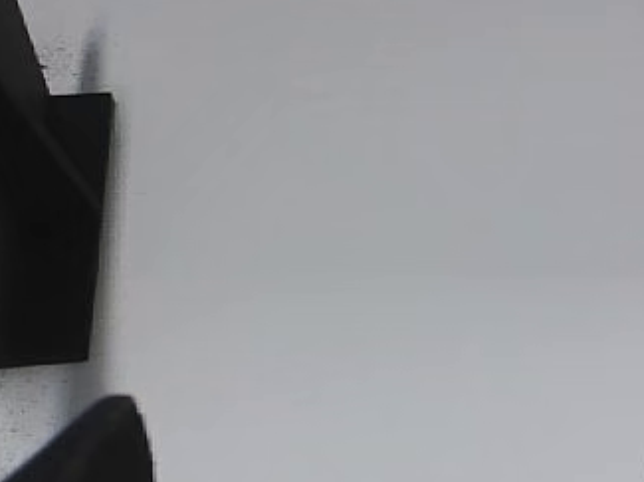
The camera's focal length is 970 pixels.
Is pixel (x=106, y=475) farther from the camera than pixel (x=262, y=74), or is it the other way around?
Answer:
pixel (x=262, y=74)
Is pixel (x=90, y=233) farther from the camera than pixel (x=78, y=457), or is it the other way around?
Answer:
pixel (x=90, y=233)
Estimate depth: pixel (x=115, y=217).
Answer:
45.8 centimeters
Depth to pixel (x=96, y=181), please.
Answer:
46.8 centimeters
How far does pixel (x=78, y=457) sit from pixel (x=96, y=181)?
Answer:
37.8 centimeters
